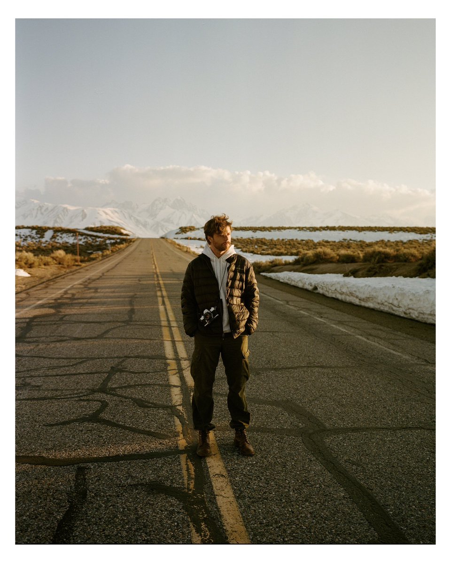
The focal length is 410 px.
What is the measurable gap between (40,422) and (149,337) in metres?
3.59

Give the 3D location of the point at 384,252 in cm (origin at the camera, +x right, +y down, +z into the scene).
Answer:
(706, -129, 1806)

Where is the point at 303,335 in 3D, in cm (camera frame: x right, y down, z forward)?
(150, 105, 782)

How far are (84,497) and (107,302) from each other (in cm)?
920

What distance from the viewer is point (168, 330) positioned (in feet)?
26.6

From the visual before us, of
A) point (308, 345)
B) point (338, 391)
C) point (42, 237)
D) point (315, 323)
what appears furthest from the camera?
point (42, 237)

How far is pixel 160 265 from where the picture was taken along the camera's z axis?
25141 millimetres

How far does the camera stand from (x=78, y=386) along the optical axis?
16.0 feet

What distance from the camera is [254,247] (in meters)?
52.5

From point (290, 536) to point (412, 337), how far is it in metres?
6.48

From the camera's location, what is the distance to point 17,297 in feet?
41.1

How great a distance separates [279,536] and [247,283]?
6.18 ft

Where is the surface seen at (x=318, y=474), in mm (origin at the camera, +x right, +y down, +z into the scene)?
(692, 1439, 3029)

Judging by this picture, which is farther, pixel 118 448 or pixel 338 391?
pixel 338 391

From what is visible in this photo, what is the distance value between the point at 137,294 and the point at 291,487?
10.7 m

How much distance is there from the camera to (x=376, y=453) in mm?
3395

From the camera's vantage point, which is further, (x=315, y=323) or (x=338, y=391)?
(x=315, y=323)

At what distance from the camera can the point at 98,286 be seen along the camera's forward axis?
49.4 feet

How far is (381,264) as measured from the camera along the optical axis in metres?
16.8

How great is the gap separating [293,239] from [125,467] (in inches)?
2698

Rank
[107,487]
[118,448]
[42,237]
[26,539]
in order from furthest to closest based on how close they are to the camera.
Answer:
[42,237] > [118,448] > [107,487] > [26,539]

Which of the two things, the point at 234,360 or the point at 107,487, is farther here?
the point at 234,360

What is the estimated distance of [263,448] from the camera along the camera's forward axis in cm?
344
